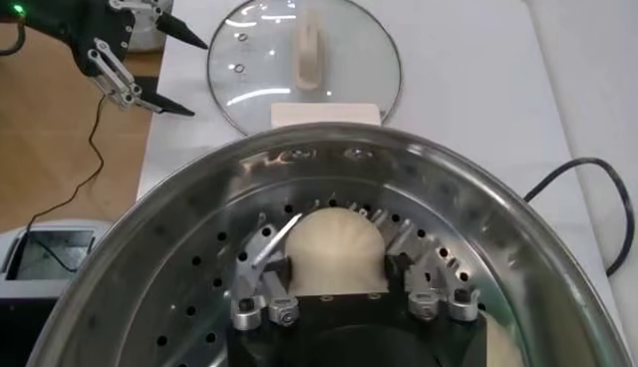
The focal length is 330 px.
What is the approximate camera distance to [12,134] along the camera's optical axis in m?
1.15

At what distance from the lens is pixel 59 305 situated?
0.16 metres

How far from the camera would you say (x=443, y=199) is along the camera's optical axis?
0.723ft

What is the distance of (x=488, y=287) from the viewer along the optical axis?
22.2cm

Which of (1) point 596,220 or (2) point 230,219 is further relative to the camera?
(1) point 596,220

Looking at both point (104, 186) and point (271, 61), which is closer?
point (271, 61)

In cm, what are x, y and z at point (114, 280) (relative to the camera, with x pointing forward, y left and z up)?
(17.9, 11.4, -5.0)

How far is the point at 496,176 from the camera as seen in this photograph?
428 mm

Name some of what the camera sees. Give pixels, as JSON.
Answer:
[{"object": "baozi", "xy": [335, 249]}]

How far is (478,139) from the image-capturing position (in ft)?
1.46

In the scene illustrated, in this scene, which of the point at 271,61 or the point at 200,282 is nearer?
the point at 200,282

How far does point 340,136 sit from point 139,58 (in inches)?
55.72

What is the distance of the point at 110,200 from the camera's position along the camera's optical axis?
3.604 ft

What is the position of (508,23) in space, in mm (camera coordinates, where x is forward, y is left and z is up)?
(521, -300, 266)

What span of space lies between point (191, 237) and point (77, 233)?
85.7 centimetres

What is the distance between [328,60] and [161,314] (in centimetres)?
37.6

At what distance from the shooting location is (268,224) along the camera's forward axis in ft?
0.80

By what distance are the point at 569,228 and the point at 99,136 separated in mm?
1377
